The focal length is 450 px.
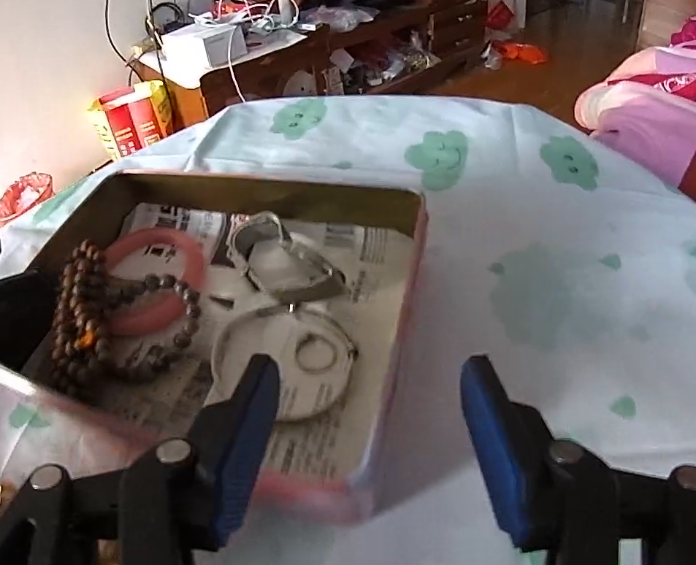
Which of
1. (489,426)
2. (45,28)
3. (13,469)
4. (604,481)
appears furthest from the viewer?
(45,28)

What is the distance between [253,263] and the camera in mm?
232

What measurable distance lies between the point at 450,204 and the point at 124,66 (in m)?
1.390

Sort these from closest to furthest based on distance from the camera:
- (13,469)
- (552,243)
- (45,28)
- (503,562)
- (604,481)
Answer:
(604,481), (503,562), (13,469), (552,243), (45,28)

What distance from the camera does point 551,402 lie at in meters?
0.173

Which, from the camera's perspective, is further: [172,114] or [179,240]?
[172,114]

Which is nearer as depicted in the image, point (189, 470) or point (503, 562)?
point (189, 470)

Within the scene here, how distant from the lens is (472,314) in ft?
0.692

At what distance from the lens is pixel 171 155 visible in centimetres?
31.7

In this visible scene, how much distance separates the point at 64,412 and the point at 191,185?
0.148 m

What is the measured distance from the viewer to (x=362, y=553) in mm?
142

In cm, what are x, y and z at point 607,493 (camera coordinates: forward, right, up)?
(6.2, 4.4, -3.8)

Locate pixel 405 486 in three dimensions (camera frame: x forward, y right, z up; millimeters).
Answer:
(159, 21, -79)

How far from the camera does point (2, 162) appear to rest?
3.521ft

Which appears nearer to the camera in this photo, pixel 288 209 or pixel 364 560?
pixel 364 560

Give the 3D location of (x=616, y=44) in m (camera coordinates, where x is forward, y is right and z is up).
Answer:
(2.262, 1.779, 1.548)

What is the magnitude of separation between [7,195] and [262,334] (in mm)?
1341

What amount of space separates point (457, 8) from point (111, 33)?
4.312 feet

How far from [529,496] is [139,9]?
60.99 inches

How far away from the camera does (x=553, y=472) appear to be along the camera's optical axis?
0.233 feet

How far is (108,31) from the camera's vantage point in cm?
109.6

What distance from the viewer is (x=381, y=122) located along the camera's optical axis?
12.87 inches

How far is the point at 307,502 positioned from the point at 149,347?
0.124 meters
